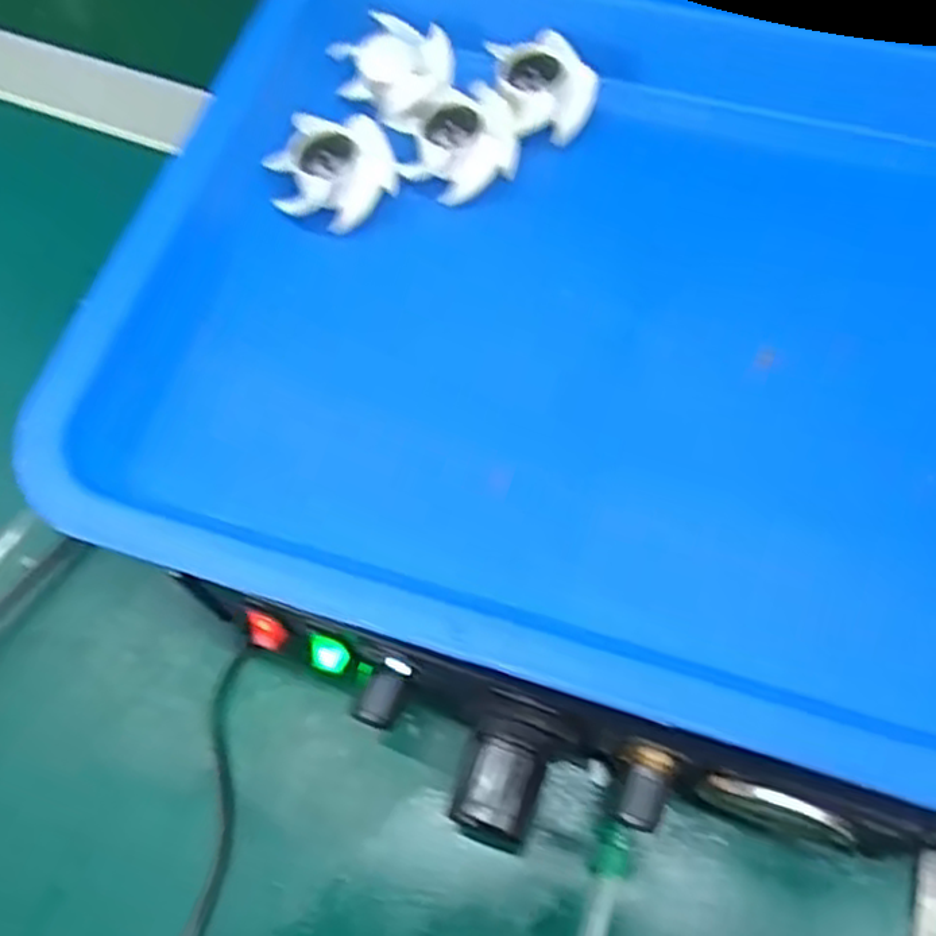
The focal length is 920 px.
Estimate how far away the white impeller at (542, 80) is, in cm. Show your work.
Opposite edges: (553, 29), (553, 143)
Actual size: about 4.3 cm
Apparent size = 143 - 29 = 114 px
Distance = focal length * actual size / apparent size = 920 * 4.3 / 114 = 34.7 cm
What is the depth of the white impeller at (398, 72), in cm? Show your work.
Opposite edges: (327, 52), (454, 53)
Actual size: about 4.9 cm
Apparent size = sqrt((454 - 327)^2 + (53 - 52)^2) = 127 px
Distance = focal length * actual size / apparent size = 920 * 4.9 / 127 = 35.5 cm
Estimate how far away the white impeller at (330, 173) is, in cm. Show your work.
Opposite edges: (262, 165), (397, 165)
Actual size: about 4.9 cm
Apparent size = 397 - 262 = 135 px
Distance = focal length * actual size / apparent size = 920 * 4.9 / 135 = 33.4 cm
